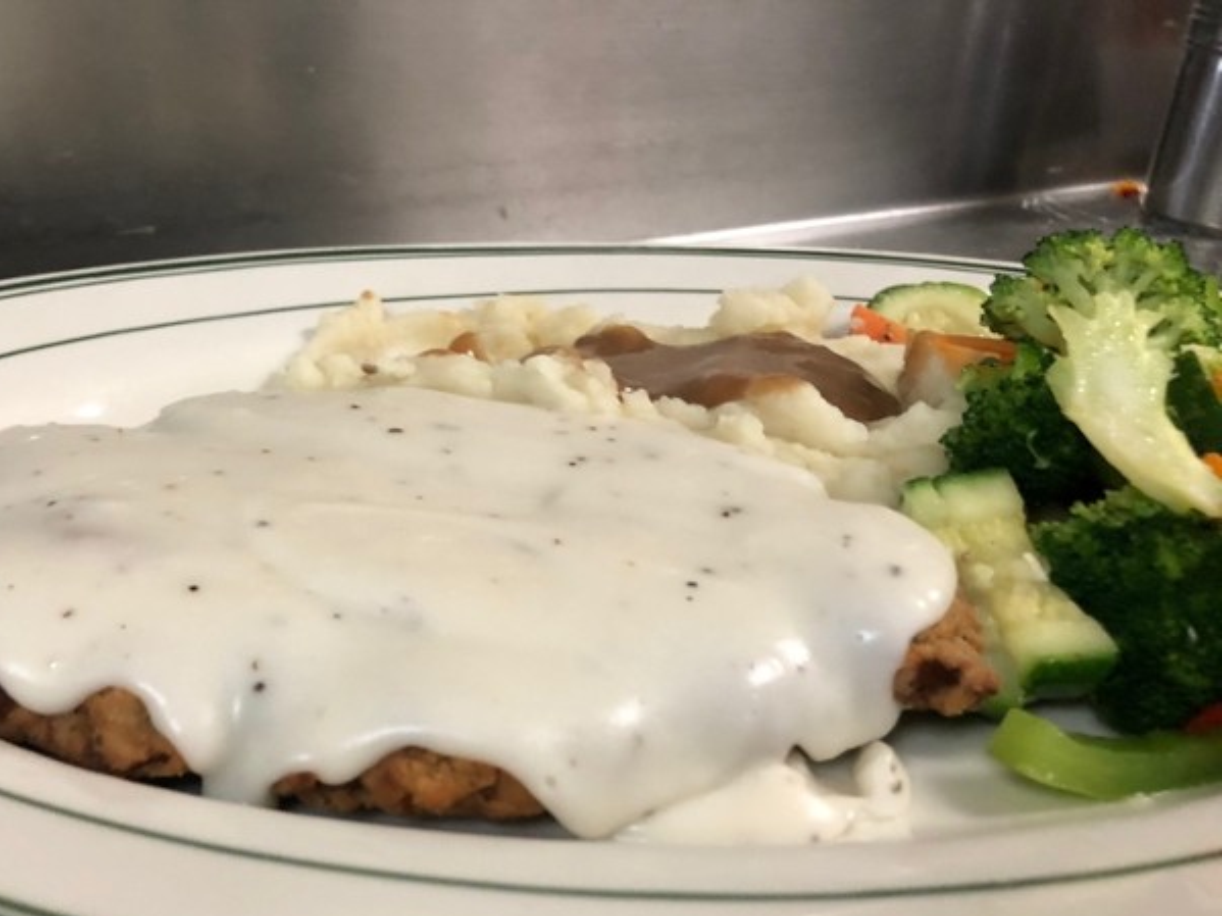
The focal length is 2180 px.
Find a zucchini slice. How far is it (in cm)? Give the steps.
Position in the image: (1010, 588)
Opposite edges: (943, 476), (1076, 696)
Span in the image = √((1076 − 943)² + (696 − 476)²) = 257 px
Physical span ≈ 4.2 cm
Distance from the camera = focal length × physical span ÷ span in the image = 2180 × 4.2 ÷ 257 = 35.6 cm
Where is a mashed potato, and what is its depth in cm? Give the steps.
Position in the image: (590, 382)
Opposite edges: (315, 333), (957, 419)
Span in the image = √((957 − 315)² + (419 − 333)²) = 648 px
Physical span ≈ 12.2 cm
Distance from the camera = focal length × physical span ÷ span in the image = 2180 × 12.2 ÷ 648 = 41.0 cm
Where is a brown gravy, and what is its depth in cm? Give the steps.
Position in the image: (735, 370)
Opposite edges: (576, 349), (898, 402)
Span in the image = √((898 − 576)² + (402 − 349)²) = 326 px
Physical span ≈ 6.3 cm
Distance from the camera = focal length × physical span ÷ span in the image = 2180 × 6.3 ÷ 326 = 42.1 cm
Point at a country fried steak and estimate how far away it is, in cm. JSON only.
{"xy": [394, 776], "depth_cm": 31.2}
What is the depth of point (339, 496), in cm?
34.9
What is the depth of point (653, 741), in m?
0.314
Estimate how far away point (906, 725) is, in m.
0.349
